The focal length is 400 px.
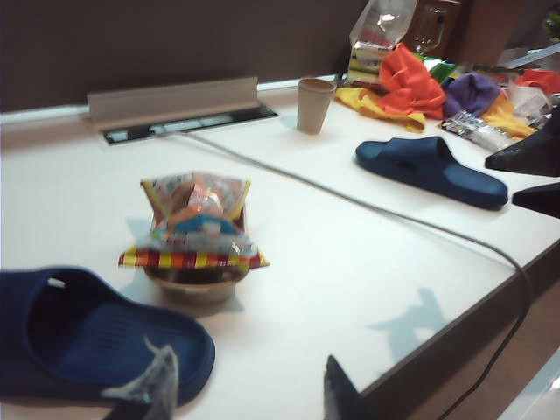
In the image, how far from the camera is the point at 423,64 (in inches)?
38.89

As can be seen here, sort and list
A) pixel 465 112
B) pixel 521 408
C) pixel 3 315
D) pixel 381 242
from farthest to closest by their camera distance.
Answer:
pixel 465 112
pixel 381 242
pixel 521 408
pixel 3 315

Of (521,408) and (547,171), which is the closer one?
(547,171)

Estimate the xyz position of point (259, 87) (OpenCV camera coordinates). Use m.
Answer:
(-0.071, -0.314, 1.013)

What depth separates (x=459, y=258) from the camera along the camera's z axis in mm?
584

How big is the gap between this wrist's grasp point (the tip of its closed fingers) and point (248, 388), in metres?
0.32

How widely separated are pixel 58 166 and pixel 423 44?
96.3 centimetres

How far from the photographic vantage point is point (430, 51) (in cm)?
111.6

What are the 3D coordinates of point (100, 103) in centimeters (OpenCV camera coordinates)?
(-34.6, -19.9, 73.9)

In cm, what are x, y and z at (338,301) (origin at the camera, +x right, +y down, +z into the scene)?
(6.2, 11.0, 48.4)

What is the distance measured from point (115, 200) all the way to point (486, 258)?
21.67 inches

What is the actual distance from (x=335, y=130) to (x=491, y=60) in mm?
824

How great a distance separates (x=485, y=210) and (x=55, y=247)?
0.67 meters

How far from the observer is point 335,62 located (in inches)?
42.81

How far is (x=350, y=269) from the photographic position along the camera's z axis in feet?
1.75

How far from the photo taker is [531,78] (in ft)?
3.79

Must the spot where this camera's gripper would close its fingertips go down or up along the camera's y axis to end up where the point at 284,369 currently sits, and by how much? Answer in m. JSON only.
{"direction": "down", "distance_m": 0.122}

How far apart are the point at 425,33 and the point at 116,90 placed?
815 mm

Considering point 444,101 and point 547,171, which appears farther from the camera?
point 444,101

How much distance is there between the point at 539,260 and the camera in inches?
24.87

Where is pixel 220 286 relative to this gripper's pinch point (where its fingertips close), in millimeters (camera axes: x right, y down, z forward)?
(-61, 41, 318)

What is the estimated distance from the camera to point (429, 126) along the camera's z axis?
38.60 inches

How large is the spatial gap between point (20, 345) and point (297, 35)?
0.86 metres

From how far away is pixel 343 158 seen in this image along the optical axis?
78.2 cm

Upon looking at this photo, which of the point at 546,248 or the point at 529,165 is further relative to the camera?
the point at 546,248

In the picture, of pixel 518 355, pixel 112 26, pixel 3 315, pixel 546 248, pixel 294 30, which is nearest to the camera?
pixel 3 315

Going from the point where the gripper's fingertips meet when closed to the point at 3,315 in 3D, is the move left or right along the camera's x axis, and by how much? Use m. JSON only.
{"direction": "left", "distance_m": 0.225}
